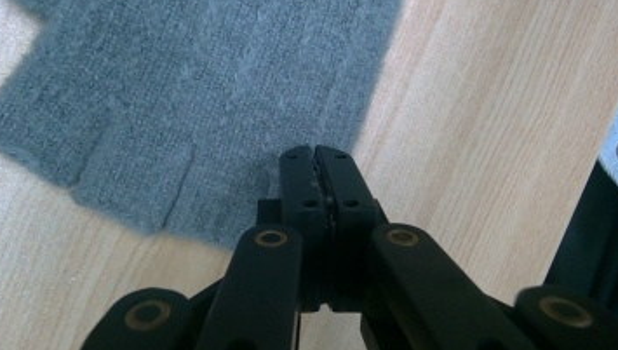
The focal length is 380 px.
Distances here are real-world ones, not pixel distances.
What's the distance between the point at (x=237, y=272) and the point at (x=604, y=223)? The Euclidean distance from the point at (x=237, y=272) to the point at (x=604, y=223) measures 170 millimetres.
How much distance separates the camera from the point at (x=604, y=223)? The distance between the lens and the point at (x=604, y=223) is 166 millimetres.
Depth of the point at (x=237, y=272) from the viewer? The point at (x=237, y=272) lies at roughly 65 millimetres from the camera.
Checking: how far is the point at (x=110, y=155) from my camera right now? The point at (x=110, y=155) has a depth from the camera of 94 millimetres.
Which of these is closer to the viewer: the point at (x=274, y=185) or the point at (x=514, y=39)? In this photo, of the point at (x=274, y=185) and the point at (x=514, y=39), the one closer to the camera is the point at (x=274, y=185).
